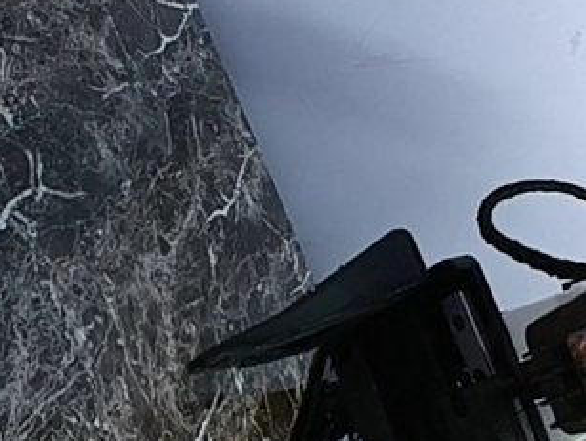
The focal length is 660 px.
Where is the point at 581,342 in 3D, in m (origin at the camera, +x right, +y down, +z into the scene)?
(0.077, 0.031, 0.161)

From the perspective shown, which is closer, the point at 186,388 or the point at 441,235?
the point at 186,388

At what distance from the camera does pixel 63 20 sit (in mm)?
440

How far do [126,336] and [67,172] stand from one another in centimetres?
11.3

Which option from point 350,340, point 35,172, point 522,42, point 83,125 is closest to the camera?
point 350,340

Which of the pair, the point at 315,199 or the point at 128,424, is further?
the point at 315,199

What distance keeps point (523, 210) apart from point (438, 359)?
0.617 meters

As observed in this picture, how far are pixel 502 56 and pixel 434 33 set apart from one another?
0.084 meters

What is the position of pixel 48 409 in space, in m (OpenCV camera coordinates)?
(-0.129, 0.100, 0.321)

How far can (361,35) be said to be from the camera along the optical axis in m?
0.745

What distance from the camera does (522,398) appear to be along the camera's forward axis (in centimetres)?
20.8

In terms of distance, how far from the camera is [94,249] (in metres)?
0.403

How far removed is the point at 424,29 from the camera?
732 mm

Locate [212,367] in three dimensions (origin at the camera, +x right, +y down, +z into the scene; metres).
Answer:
(-0.024, 0.043, 0.189)

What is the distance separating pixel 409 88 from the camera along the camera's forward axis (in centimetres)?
76.1

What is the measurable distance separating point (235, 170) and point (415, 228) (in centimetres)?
27.5

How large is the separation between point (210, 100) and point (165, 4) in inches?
4.24

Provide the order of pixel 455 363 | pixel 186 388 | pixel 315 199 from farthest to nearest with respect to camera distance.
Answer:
1. pixel 315 199
2. pixel 186 388
3. pixel 455 363

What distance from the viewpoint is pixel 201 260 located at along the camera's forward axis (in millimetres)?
540

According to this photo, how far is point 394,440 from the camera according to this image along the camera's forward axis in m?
0.231

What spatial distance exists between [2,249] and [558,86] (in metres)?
0.641

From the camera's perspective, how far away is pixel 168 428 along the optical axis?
1.391 feet

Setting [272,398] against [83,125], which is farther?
[272,398]
